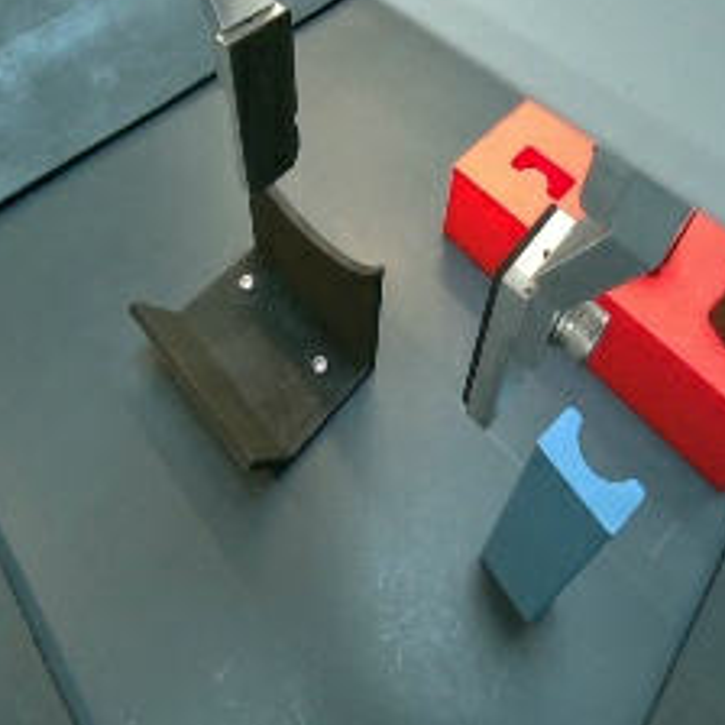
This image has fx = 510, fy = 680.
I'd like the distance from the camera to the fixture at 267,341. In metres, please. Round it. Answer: 0.34 m
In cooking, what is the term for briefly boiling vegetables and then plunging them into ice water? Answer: Blanching
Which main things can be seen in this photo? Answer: A black cradle-like bracket, a red block with cutouts, a blue-topped block with a curved notch, and two gripper fingers on a dark grey surface.
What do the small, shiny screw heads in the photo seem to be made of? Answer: They seem to be made of metal.
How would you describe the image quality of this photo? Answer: Fairly clear but low-resolution
